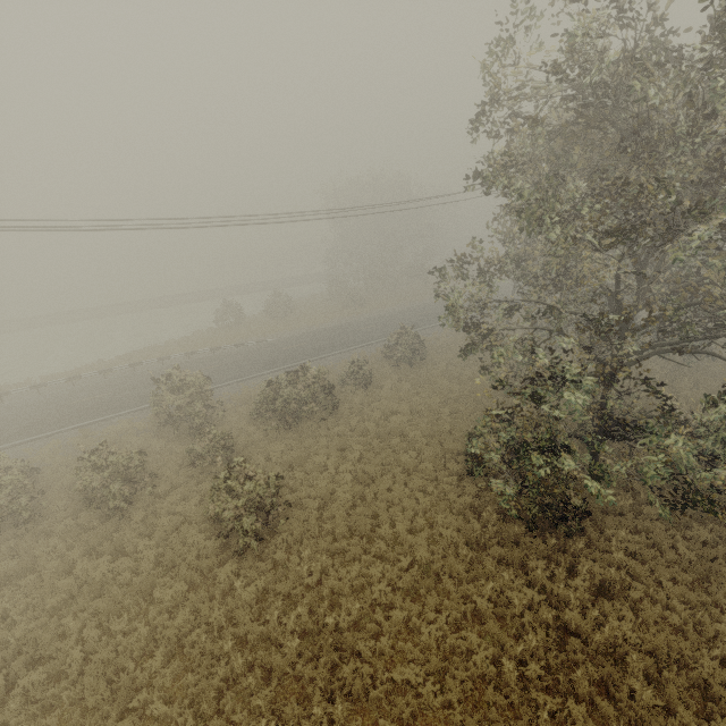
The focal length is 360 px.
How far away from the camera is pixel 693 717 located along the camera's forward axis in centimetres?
777

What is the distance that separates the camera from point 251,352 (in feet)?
102

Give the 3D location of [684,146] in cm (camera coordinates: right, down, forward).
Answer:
(662, -445, 748)

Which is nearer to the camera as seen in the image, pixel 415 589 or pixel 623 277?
pixel 623 277

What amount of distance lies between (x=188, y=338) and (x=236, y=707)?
33.7m

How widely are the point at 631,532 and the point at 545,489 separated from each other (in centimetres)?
379

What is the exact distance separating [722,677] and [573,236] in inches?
415

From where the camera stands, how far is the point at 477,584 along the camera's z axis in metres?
11.0

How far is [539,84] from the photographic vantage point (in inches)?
388

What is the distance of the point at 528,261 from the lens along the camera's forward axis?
46.0 ft

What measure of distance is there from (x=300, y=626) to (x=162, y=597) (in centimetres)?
437

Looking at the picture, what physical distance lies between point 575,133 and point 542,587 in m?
12.4

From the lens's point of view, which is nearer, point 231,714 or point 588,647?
point 231,714

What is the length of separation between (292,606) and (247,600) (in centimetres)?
139

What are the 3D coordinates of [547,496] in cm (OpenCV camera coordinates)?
(627, 454, 1235)

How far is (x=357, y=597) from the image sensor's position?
11.0m

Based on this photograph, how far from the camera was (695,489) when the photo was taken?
873cm

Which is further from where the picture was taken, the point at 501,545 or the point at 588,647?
the point at 501,545

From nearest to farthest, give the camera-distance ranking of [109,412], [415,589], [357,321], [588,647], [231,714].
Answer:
[231,714] → [588,647] → [415,589] → [109,412] → [357,321]

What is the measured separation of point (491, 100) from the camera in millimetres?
9719

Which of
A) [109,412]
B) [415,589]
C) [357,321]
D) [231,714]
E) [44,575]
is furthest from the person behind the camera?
[357,321]

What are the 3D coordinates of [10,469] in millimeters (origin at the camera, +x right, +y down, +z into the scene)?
(-15631, 4707, 16109)
